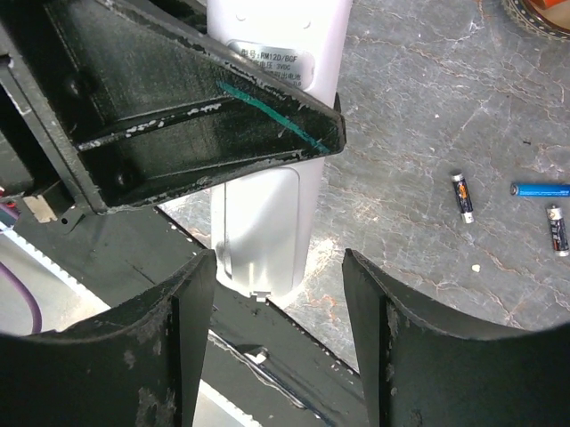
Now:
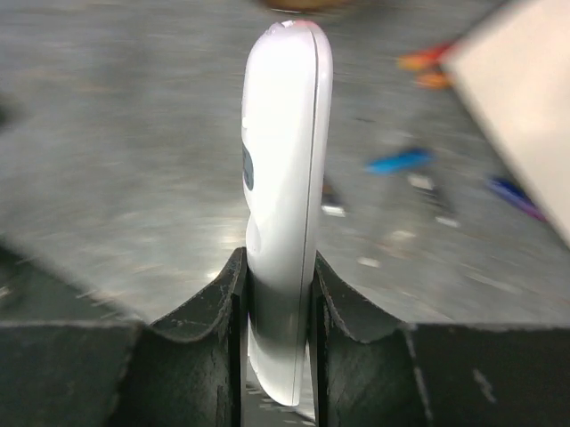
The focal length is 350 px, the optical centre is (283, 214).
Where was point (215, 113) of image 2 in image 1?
[382, 84]
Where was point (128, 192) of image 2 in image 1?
hidden
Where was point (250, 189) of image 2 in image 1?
moved
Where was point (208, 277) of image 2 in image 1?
[316, 243]
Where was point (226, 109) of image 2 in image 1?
[395, 85]
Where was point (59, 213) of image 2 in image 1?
hidden
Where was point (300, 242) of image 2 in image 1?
moved
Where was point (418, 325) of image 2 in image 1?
on the gripper
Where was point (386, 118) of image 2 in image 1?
[547, 147]
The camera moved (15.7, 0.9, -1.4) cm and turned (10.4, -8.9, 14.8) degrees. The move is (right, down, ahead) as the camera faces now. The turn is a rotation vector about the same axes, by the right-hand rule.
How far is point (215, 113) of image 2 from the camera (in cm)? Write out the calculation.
Match in image 1: (382, 84)
Lens distortion: small
Corrected for the turn = (382, 84) rotated by (-10.4, 8.9, -14.8) degrees = (407, 120)
Shift in x = 407 - 215 = 192 px
Pixels from centre = 407 - 283 = 124 px
Depth = (focal length × move right - pixels from centre × move ahead) / shift = (350 × 15.7 - 124 × (-1.4)) / 192 = (5495 - (-173.6)) / 192 = 5668.6 / 192 = 29.5 cm
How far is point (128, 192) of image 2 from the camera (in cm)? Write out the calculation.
Match in image 1: hidden, so can't triangulate
Depth ≈ 32.2 cm
